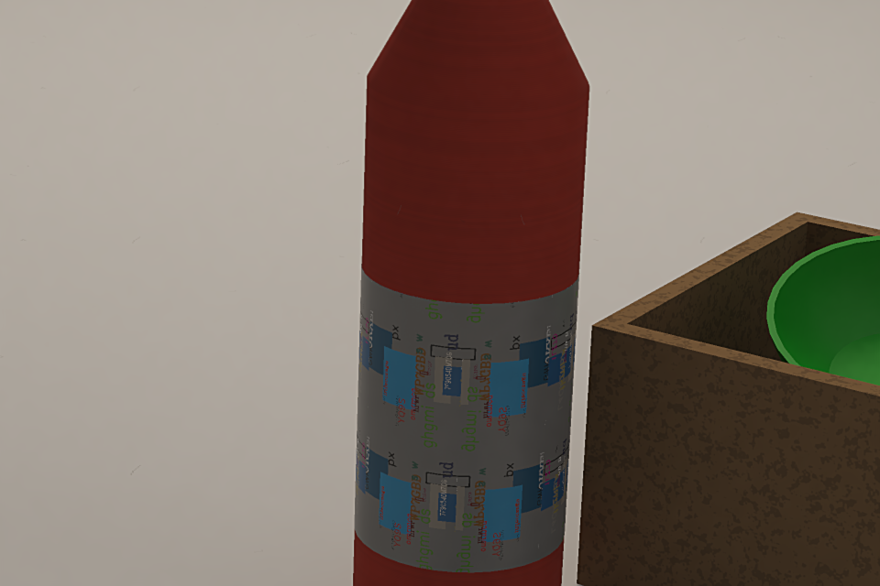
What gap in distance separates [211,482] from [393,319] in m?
0.230

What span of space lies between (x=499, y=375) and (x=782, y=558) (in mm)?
150

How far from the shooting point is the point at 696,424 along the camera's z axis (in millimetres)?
1084

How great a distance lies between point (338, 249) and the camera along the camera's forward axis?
155.7 cm

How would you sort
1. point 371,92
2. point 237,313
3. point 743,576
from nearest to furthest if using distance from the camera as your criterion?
point 371,92, point 743,576, point 237,313

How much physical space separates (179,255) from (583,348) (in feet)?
0.870

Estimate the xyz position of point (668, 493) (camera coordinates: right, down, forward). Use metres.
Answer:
(0.096, 0.084, 1.101)

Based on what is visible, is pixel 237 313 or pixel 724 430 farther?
pixel 237 313

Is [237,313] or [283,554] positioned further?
[237,313]

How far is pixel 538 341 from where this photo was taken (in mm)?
1030

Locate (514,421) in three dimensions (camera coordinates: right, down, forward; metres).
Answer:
(0.030, 0.051, 1.036)

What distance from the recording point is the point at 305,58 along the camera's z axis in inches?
77.99

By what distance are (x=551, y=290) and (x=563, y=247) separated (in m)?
0.018

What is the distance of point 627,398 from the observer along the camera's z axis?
1.099 meters

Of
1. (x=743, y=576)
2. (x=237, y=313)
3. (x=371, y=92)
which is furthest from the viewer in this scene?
(x=237, y=313)

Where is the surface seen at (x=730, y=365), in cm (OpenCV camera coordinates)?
(11.8, 3.0, 106.8)

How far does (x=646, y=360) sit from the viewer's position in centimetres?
108.9

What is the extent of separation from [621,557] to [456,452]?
123 millimetres

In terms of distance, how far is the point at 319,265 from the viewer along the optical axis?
1.529 m

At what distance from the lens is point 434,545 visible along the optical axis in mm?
1051

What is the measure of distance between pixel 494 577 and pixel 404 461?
0.061 m

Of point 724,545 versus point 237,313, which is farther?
point 237,313

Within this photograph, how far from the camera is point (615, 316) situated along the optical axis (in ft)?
3.644
